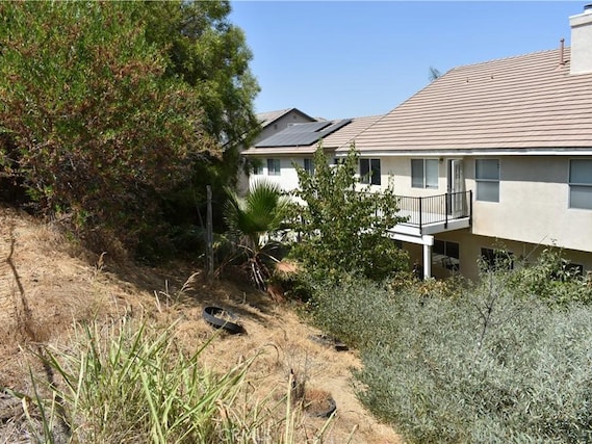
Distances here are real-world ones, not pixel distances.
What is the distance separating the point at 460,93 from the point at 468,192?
15.9 ft

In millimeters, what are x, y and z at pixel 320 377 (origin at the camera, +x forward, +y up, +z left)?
(8603, -2728, -438)

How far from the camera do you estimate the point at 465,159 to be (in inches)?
616

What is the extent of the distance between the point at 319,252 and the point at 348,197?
5.60 feet

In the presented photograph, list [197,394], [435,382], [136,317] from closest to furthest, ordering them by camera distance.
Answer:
[197,394] → [435,382] → [136,317]

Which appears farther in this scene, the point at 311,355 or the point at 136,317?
the point at 311,355

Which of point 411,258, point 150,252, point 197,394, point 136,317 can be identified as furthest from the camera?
point 411,258

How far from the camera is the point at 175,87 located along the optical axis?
34.7ft

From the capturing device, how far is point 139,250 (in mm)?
12817

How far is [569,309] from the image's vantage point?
28.5ft

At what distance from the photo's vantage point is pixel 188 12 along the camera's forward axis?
583 inches

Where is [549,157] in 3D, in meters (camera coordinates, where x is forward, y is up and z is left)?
(13.33, 1.76, -6.93)

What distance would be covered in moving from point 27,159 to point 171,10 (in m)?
7.01

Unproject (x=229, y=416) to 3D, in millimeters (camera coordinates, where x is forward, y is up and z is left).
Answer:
(3280, -1292, 442)

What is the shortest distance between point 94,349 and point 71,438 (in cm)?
62

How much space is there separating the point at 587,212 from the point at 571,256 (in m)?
1.58

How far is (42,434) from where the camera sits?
3.88m

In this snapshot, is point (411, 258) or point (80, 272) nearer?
point (80, 272)

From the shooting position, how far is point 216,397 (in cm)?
319

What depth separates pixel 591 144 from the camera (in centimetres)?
1207

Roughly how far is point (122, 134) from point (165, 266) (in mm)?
4900

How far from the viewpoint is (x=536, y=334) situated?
653 cm

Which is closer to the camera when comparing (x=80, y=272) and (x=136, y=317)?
(x=136, y=317)
